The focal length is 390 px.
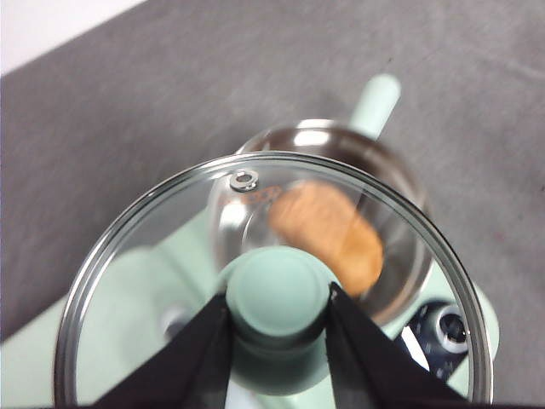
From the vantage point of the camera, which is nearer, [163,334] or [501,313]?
[163,334]

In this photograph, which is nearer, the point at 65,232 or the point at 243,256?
the point at 243,256

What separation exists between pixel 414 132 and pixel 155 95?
317 mm

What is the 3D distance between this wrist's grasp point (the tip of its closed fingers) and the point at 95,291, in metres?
0.074

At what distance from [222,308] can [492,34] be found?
61.4 cm

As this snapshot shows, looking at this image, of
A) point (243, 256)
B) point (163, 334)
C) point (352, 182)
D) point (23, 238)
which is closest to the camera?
point (243, 256)

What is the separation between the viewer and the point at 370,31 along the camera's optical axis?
1.768 ft

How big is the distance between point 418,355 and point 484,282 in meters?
0.139

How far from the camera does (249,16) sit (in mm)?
534

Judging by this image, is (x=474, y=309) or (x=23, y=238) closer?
(x=474, y=309)

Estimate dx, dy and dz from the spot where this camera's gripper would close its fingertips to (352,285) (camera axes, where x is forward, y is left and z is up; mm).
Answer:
(131, -47, -23)

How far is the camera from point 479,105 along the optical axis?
497 millimetres

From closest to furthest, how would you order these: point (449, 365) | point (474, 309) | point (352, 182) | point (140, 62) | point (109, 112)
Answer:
1. point (474, 309)
2. point (352, 182)
3. point (449, 365)
4. point (109, 112)
5. point (140, 62)

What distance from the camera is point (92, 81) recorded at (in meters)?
0.469

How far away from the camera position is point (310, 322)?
10.1cm

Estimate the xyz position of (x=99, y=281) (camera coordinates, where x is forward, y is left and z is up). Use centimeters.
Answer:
(14.7, 6.8, -2.9)

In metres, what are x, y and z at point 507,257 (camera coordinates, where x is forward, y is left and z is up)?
(0.413, -0.242, -0.056)

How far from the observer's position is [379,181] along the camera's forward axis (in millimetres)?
171

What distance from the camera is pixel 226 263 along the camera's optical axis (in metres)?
0.208

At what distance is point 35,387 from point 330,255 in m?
0.214

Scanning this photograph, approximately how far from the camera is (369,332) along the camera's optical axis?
3.51 inches

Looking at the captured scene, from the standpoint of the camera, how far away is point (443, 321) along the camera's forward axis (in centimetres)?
30.8

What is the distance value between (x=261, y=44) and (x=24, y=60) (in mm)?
293

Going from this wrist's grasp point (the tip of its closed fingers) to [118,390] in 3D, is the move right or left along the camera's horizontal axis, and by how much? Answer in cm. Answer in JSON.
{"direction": "left", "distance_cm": 3.0}

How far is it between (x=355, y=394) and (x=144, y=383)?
0.046 metres

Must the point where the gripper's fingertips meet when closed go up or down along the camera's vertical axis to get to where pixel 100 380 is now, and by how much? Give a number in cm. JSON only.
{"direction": "down", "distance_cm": 9.2}

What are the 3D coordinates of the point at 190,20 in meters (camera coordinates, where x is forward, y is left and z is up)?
(0.523, 0.119, 0.249)
